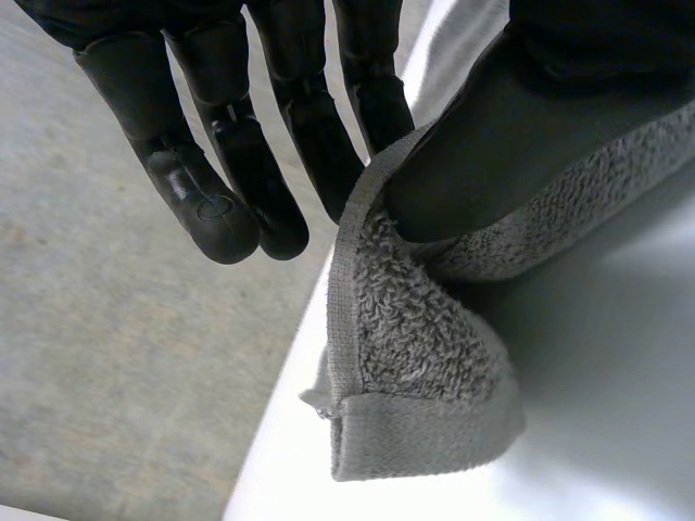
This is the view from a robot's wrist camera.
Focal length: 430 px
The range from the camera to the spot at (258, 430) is 634 mm.
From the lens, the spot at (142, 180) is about 615 mm away.
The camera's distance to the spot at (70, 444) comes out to 567 mm.
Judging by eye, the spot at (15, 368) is 553 mm from the camera.
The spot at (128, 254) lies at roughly 603 mm from the camera.
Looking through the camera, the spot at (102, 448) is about 579 mm away.
